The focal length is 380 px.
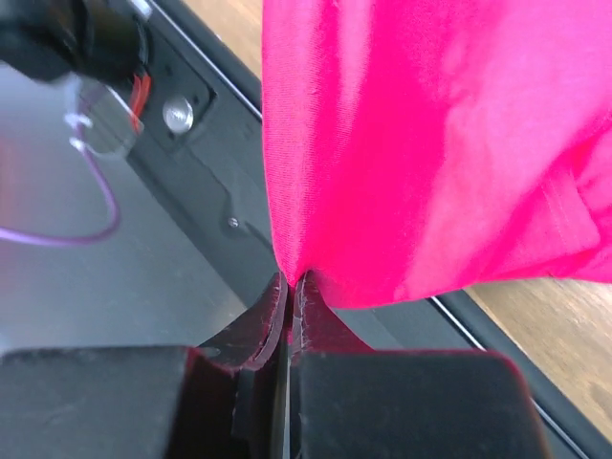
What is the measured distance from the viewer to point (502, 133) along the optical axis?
0.738ft

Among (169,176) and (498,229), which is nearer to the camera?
(498,229)

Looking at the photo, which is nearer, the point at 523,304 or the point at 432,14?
the point at 432,14

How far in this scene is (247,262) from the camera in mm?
327

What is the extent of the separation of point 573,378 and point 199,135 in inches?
13.06

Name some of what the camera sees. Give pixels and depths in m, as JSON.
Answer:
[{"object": "cloth", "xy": [430, 143], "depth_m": 0.228}]

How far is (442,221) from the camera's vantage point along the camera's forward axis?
0.753ft

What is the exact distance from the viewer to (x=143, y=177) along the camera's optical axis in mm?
361

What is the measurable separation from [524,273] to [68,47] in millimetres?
343

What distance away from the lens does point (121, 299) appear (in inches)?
15.39

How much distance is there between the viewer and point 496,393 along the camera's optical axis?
0.031 m

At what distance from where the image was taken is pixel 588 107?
0.207m

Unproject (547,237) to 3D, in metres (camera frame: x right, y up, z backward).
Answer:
(0.143, -0.003, -0.223)

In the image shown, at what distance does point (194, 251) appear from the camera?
1.150 ft

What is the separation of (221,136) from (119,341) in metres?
0.246

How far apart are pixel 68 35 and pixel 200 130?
0.364 ft

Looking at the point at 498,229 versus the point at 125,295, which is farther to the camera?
the point at 125,295

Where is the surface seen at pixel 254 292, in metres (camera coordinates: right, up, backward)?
(-0.046, -0.052, -0.327)
